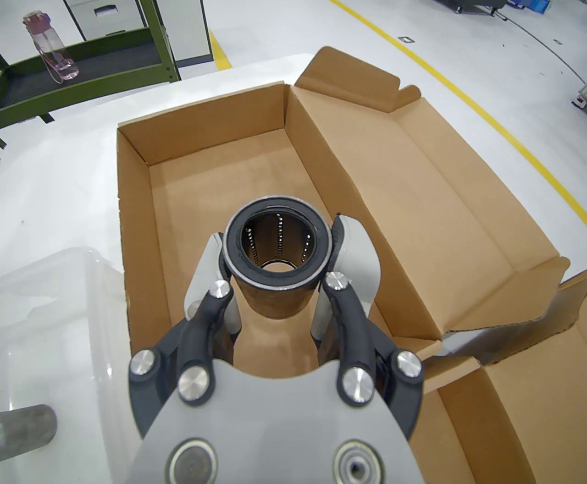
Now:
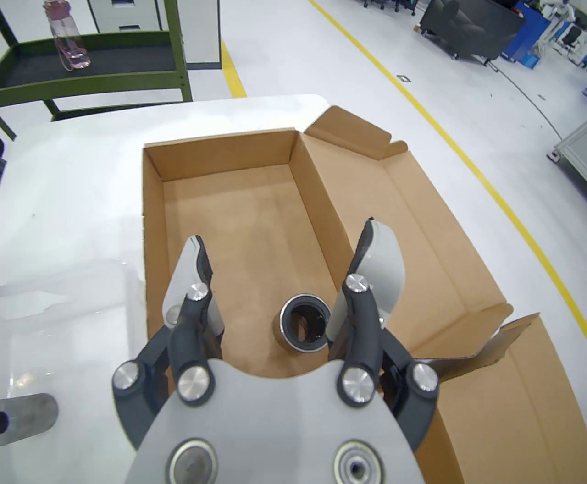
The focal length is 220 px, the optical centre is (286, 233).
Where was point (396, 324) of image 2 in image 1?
[434, 293]
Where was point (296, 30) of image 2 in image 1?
[285, 8]
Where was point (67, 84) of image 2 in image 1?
[57, 95]
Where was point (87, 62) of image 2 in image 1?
[75, 72]
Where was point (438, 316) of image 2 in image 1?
[484, 280]
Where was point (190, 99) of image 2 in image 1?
hidden
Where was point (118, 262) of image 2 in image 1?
[107, 257]
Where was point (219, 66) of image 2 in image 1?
[210, 58]
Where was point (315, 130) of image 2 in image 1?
[308, 80]
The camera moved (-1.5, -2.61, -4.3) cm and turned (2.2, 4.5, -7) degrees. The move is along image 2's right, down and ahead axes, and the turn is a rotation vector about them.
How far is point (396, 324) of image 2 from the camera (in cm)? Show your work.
Same point in image 1: (434, 293)
Lens distortion: too large to triangulate
Depth ≈ 21.6 cm
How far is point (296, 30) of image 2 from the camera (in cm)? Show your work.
Same point in image 1: (285, 8)
Lens distortion: too large to triangulate
Depth ≈ 207.9 cm
